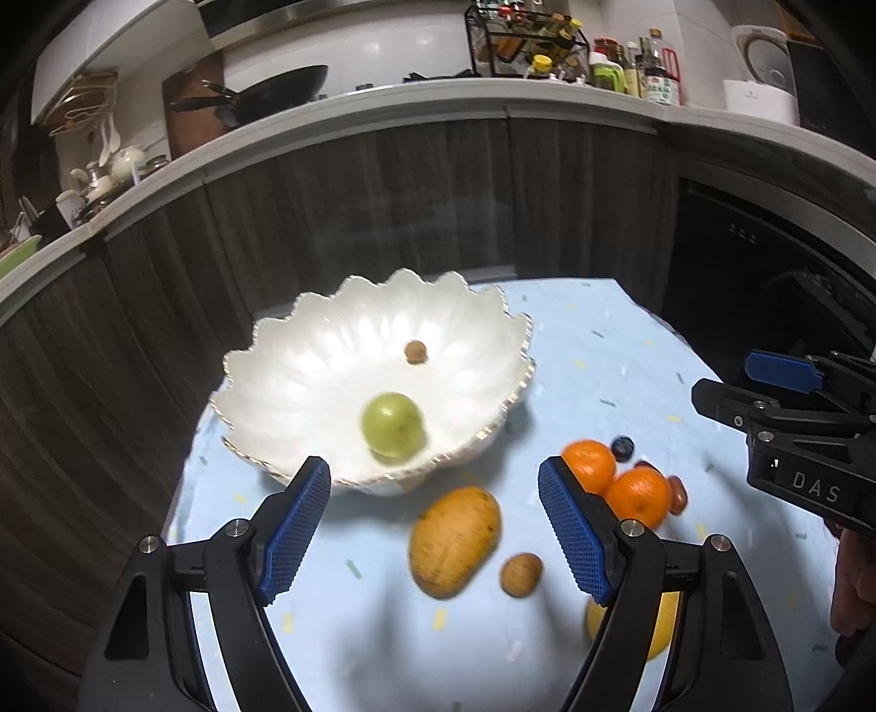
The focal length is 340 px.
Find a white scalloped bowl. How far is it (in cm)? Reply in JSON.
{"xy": [296, 394], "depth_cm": 32.6}
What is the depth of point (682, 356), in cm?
29.7
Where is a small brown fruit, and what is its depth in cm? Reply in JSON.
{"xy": [521, 572], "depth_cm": 16.3}
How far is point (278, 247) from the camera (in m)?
0.582
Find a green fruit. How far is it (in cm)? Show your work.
Position in the image: (393, 431)
Edges: (387, 393), (397, 458)
Span in the image = sqrt((397 - 387)^2 + (458 - 393)^2) = 66 px
True span: about 4.9 cm
Depth = focal length * true span / span in the image = 340 * 4.9 / 66 = 25.2 cm
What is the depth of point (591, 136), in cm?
49.1
